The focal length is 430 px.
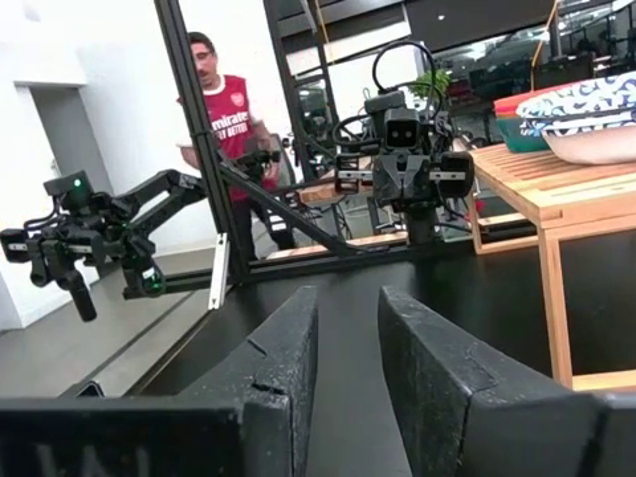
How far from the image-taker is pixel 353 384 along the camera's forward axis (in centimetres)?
46.3

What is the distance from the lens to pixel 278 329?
80mm

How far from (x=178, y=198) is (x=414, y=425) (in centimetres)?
102.6

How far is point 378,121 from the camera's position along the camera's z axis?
63.9 cm

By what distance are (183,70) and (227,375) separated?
0.862 metres

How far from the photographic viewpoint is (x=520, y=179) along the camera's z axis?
0.429 metres

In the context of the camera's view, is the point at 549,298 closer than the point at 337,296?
Yes

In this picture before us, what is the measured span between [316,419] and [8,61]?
192.34 inches

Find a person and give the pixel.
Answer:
(232, 121)

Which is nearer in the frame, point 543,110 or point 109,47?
point 543,110

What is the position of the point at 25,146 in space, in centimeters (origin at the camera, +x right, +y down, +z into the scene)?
(-274.4, -86.5, 399.9)

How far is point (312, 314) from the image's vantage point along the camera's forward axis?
9.0cm

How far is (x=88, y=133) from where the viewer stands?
4.517 metres

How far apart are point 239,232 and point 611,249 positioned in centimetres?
63.6

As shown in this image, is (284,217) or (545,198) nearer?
(545,198)

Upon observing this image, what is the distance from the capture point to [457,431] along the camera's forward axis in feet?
0.204

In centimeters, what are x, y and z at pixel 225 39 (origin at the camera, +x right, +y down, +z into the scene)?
(-81.9, -177.5, 381.9)

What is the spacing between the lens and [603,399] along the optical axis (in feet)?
0.118
